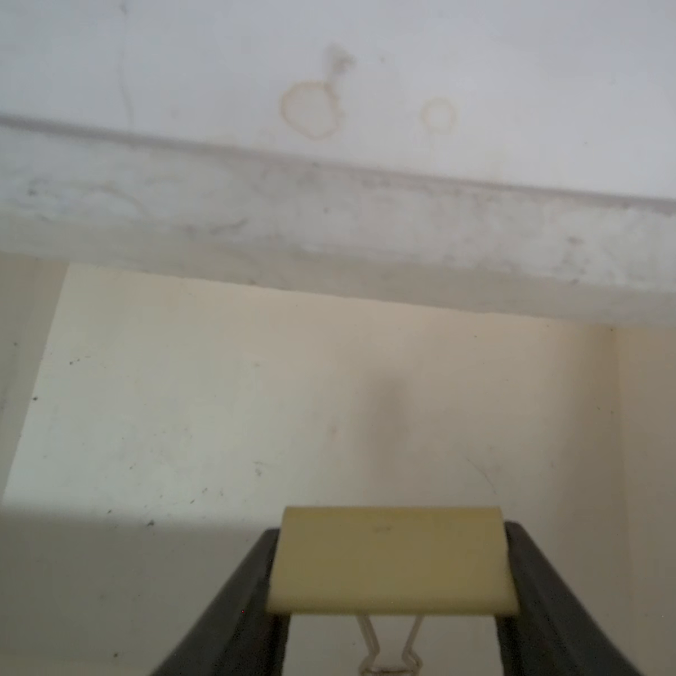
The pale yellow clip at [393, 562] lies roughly 0.02 metres from the fingertips.
